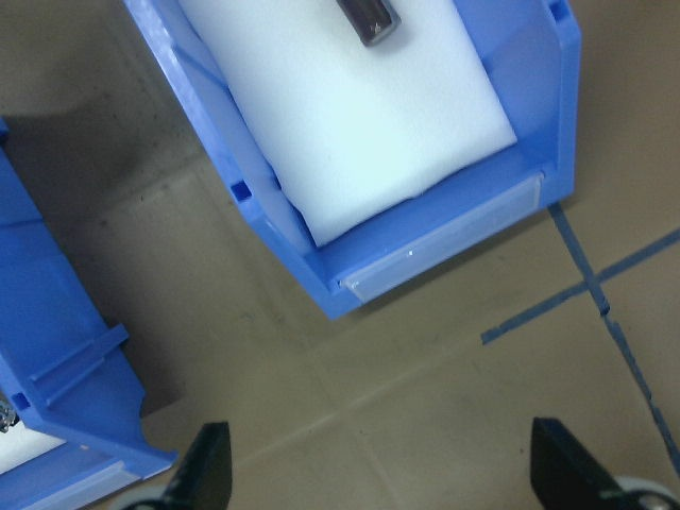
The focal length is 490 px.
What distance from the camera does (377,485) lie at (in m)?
0.441

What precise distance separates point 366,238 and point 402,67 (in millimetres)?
128

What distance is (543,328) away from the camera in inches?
16.54

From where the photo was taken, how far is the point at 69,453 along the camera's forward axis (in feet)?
1.315

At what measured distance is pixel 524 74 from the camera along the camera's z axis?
310 millimetres

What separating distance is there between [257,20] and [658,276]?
0.383m

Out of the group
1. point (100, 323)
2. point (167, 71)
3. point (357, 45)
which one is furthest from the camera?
point (100, 323)

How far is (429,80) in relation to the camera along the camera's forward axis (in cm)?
36.0

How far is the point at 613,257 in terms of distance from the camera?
411mm

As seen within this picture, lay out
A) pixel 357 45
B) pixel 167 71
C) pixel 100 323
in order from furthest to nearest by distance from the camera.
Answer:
pixel 100 323 → pixel 357 45 → pixel 167 71

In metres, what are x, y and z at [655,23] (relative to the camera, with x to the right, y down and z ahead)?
(0.244, -0.181, 0.383)

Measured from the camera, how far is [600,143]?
1.303 feet

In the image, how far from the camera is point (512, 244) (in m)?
0.409

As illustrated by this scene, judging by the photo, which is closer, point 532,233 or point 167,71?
point 167,71

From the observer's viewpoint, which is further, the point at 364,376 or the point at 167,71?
the point at 364,376

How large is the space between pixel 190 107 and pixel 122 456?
251 mm

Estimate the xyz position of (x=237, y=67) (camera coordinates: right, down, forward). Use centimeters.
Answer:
(-7.8, -13.7, 35.9)

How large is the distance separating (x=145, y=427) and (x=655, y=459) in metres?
0.456

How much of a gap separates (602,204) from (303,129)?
9.93 inches

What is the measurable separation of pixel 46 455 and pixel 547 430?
43.0 cm

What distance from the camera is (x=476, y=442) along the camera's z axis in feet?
1.428

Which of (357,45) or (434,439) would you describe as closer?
(357,45)

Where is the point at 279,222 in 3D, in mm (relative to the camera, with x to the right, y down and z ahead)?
(-39, -19, 295)
